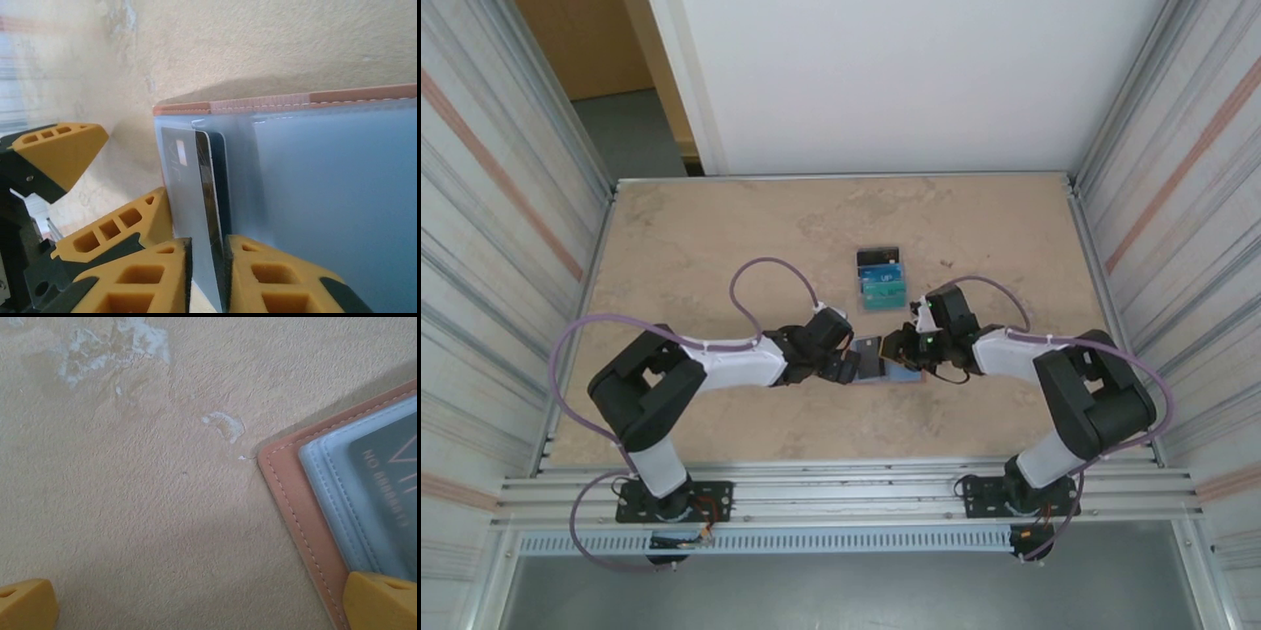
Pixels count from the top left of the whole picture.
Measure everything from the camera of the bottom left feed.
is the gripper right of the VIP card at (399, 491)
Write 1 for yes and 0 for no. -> 0
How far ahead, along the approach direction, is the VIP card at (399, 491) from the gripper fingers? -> 10 mm
